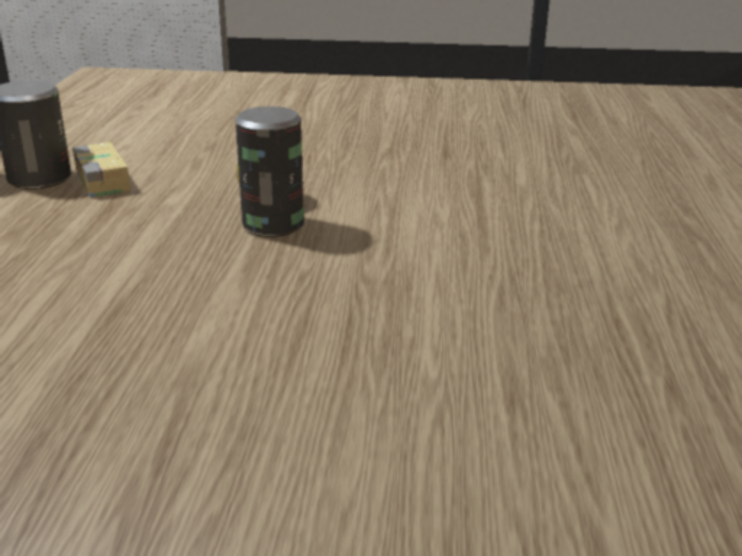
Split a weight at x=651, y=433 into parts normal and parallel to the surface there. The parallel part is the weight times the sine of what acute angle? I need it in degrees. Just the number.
0

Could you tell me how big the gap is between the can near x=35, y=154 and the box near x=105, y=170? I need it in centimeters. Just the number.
0.6

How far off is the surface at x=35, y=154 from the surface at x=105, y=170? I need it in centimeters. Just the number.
8.3

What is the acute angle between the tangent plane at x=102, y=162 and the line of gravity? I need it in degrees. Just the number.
89

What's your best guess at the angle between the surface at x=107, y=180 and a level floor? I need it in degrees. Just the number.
90

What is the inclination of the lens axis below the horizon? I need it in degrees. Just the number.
28

